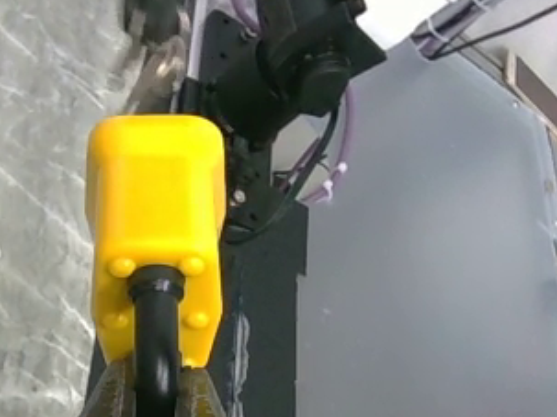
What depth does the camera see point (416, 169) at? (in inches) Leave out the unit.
29.0

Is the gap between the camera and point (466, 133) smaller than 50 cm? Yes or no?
No.

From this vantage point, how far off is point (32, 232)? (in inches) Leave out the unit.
16.7

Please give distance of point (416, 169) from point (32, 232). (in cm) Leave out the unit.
42.5

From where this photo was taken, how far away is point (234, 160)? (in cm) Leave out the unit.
54.7

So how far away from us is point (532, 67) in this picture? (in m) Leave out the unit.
1.064

